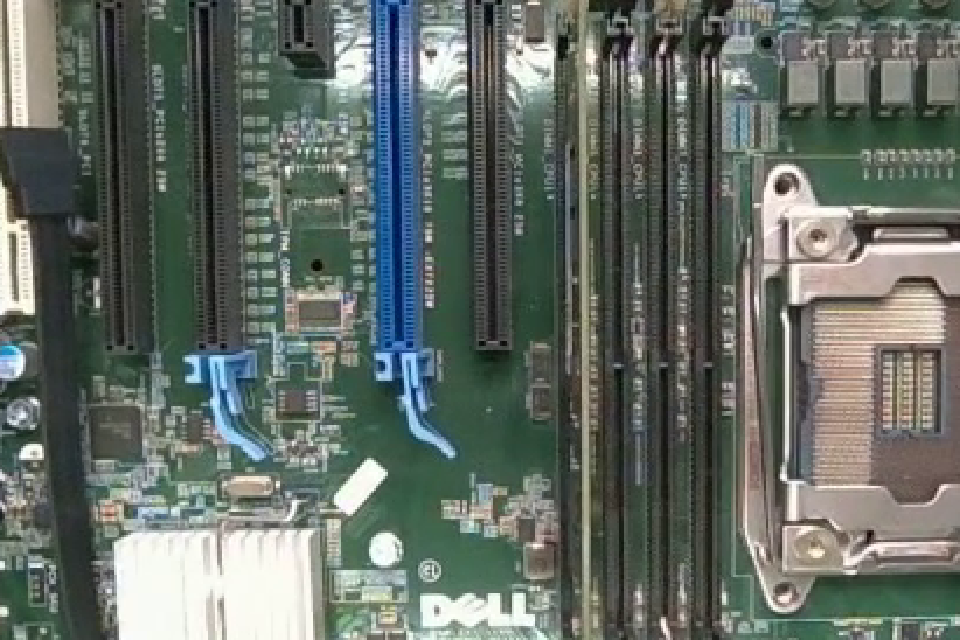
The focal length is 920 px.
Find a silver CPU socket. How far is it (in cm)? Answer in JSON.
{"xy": [905, 332], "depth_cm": 20.9}
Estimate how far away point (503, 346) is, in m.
0.20
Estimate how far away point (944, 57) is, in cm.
20.7
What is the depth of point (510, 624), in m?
0.21
